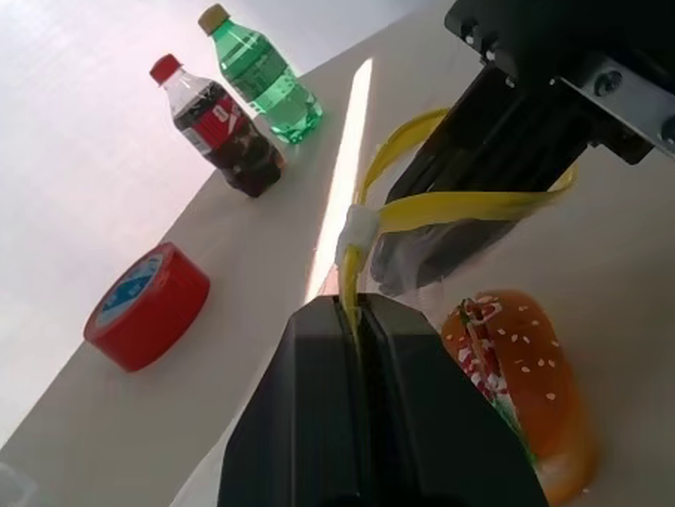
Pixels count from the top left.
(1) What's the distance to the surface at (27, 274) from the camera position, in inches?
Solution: 31.5 inches.
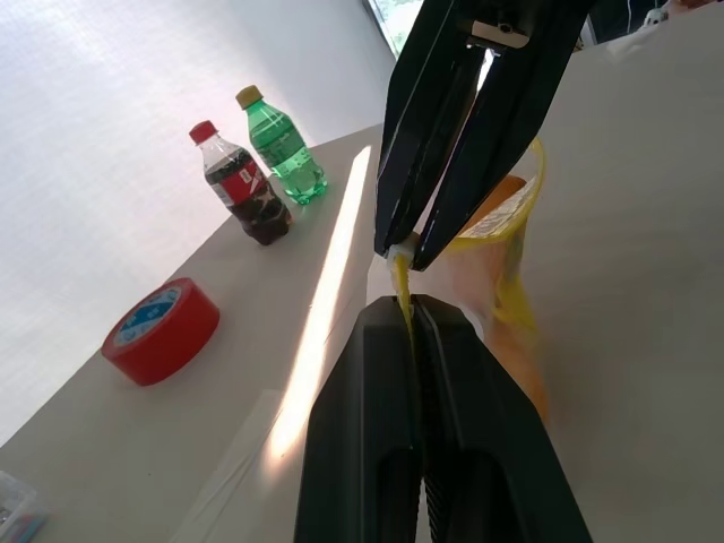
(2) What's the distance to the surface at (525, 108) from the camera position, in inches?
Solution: 4.0 inches.
